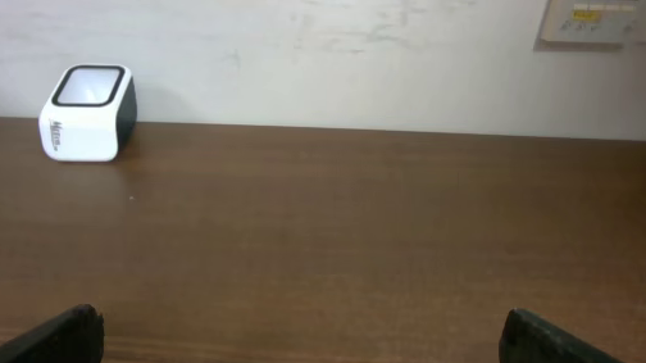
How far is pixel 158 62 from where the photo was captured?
57.9cm

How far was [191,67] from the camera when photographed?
58.5 centimetres

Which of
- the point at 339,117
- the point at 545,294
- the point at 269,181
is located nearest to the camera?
the point at 545,294

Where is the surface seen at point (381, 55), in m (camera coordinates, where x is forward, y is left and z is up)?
(0.593, -0.082, 0.178)

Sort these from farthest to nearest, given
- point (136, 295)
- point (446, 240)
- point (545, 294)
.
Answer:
point (446, 240)
point (545, 294)
point (136, 295)

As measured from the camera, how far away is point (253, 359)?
0.282 meters

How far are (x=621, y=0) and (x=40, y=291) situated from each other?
0.747m

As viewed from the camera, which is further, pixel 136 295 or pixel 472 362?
pixel 136 295

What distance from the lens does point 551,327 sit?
0.084 metres

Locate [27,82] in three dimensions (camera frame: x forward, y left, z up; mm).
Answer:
(584, 436, 146)

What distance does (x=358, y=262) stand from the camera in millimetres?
377

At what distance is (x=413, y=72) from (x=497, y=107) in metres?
0.146

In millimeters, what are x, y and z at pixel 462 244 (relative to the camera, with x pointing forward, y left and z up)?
(411, -134, -61)

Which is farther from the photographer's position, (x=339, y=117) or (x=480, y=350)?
(x=339, y=117)

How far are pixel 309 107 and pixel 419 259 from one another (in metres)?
0.322

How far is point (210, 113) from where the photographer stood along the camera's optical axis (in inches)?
24.59

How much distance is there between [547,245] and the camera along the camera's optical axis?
41.8cm

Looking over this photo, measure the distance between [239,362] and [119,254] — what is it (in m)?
0.161

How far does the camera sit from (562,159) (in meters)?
0.598

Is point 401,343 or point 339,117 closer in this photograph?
point 401,343

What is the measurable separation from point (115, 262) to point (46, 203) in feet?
0.454

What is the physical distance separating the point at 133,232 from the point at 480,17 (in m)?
0.513

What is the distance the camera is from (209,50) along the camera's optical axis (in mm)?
575
